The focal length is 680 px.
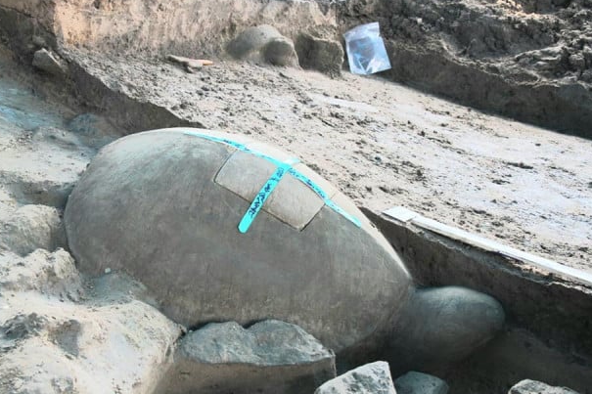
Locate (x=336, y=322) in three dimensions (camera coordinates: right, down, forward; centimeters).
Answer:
(18, 58, 315)

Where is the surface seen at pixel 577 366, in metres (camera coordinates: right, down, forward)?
(1.26, 0.76, 3.06)

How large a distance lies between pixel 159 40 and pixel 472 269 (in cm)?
331

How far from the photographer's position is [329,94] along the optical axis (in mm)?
5712

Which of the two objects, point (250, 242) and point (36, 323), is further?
point (250, 242)

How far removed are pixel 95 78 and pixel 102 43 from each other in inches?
23.5

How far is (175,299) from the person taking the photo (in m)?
3.02

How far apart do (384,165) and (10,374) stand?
2633 millimetres

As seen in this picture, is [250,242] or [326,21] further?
[326,21]

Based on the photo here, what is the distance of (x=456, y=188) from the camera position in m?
4.07

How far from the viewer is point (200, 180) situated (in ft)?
10.4

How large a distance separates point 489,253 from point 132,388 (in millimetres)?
1751

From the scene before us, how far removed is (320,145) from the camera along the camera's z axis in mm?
4362

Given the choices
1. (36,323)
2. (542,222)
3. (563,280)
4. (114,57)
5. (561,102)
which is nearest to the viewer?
(36,323)

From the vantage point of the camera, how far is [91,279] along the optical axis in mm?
3065

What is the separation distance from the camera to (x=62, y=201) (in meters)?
3.52

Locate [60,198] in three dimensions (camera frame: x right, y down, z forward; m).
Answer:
(-1.21, 0.01, 3.52)

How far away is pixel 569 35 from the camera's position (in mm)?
6448

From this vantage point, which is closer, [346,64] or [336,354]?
[336,354]

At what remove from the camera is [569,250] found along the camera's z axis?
339 cm

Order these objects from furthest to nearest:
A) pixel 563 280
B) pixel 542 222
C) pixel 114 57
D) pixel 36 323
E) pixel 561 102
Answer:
pixel 561 102
pixel 114 57
pixel 542 222
pixel 563 280
pixel 36 323

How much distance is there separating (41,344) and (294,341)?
3.47 feet

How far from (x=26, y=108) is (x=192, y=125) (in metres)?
1.15
